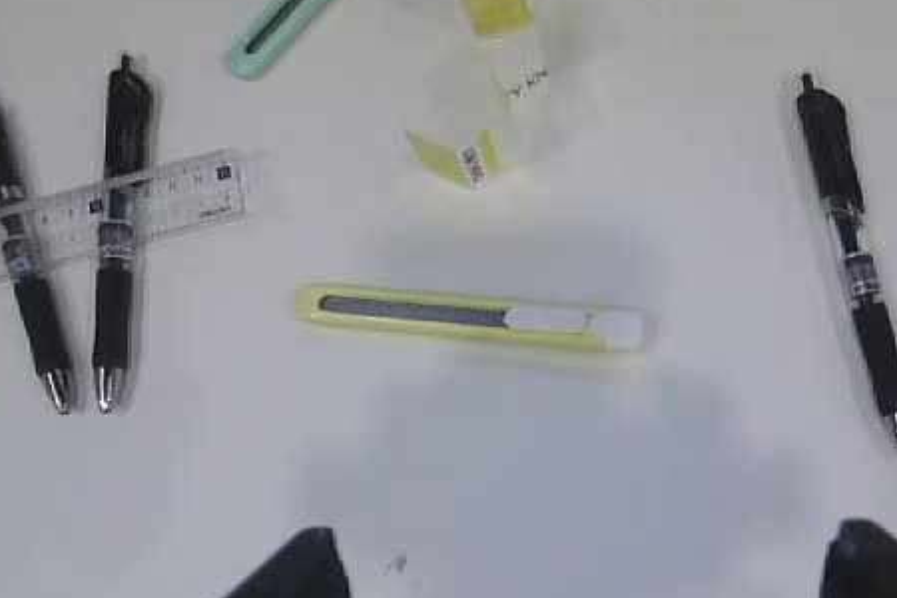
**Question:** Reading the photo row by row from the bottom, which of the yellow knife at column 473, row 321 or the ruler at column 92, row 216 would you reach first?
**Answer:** the yellow knife

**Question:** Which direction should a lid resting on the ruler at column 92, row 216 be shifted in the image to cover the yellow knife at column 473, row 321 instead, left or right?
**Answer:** right

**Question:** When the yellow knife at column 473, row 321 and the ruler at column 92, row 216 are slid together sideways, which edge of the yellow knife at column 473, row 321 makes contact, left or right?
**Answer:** left

